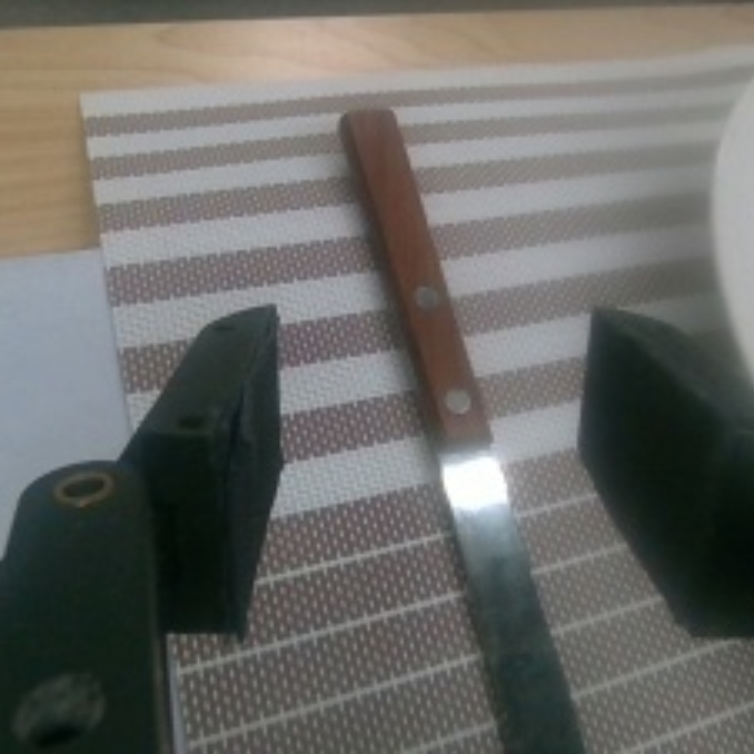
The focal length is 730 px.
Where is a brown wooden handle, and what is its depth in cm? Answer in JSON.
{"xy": [452, 398], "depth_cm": 17.4}
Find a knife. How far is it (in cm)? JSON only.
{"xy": [425, 308], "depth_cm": 17.7}
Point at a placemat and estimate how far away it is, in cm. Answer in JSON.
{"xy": [558, 151], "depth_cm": 22.4}
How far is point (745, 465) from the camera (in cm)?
7.5
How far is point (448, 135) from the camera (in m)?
0.224
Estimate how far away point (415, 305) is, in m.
0.177
